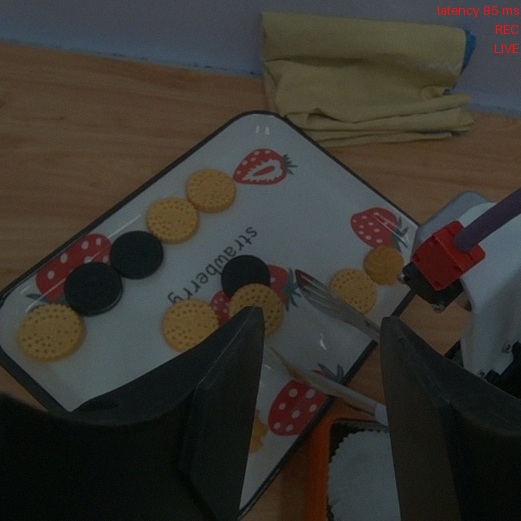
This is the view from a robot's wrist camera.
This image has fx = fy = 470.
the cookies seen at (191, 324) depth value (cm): 40.5
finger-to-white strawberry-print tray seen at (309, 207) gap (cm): 35.1
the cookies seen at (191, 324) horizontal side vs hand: left
